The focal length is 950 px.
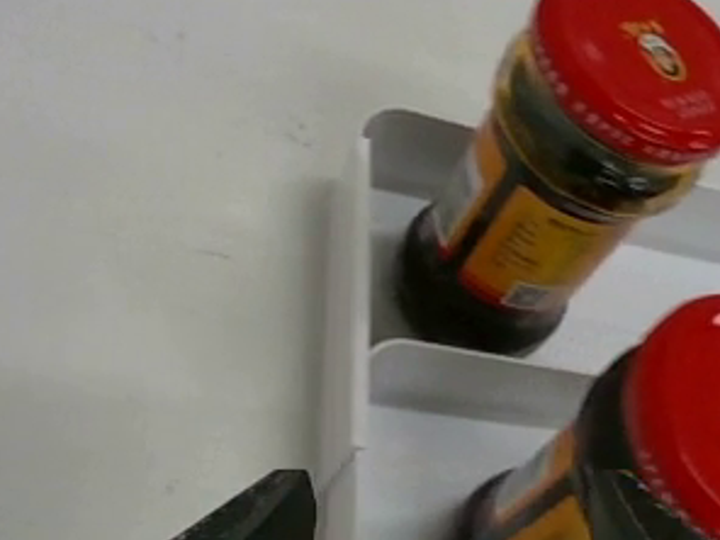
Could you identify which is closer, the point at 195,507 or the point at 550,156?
the point at 550,156

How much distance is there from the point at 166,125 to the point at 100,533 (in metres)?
0.158

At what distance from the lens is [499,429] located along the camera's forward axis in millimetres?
334

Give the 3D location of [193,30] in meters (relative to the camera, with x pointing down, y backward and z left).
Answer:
(-0.094, -0.400, 0.064)

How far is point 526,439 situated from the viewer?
0.335m

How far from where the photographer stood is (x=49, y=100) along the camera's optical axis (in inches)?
14.23

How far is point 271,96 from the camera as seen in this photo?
394 mm

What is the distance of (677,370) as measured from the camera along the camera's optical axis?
0.196m

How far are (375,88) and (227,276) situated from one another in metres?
0.118

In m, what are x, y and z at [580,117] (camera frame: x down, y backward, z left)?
(-0.038, -0.242, -0.056)

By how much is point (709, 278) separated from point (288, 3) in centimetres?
21.7

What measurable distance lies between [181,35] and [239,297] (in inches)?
4.70

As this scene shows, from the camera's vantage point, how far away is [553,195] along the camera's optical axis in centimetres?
26.5

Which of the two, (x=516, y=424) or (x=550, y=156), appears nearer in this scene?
(x=550, y=156)

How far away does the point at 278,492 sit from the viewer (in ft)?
0.436

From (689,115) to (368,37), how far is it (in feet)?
0.682

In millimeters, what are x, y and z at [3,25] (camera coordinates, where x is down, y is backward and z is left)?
(-87, -374, 128)

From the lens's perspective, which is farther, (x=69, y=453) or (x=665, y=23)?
(x=69, y=453)

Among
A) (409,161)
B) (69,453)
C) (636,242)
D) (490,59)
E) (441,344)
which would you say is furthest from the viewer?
(490,59)

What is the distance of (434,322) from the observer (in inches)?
12.93

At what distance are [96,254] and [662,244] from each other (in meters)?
0.231

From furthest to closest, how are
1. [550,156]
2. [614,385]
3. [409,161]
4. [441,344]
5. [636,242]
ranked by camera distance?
[636,242] > [409,161] > [441,344] > [550,156] > [614,385]

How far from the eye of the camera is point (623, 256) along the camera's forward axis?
400 mm
